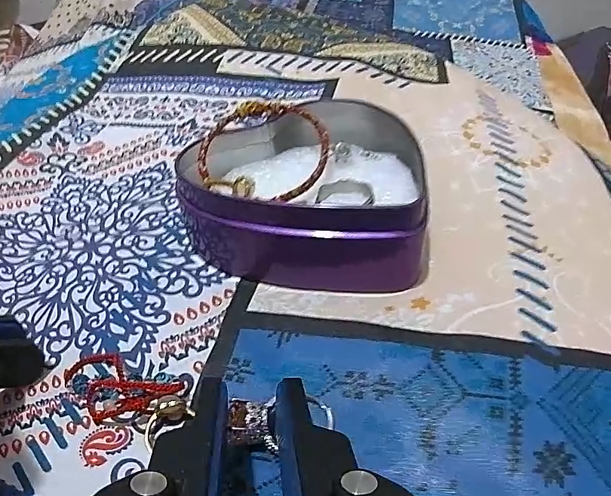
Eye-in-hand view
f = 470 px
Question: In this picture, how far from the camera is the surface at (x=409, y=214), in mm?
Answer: 146 millimeters.

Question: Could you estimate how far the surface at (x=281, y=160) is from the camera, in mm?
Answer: 209 millimeters.

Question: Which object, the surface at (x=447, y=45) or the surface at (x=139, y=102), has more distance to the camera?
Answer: The surface at (x=447, y=45).

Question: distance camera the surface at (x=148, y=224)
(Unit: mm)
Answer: 202 millimeters.

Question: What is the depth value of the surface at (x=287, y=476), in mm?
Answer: 86 millimeters.

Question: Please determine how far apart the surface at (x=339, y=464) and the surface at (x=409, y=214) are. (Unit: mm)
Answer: 85 millimeters.

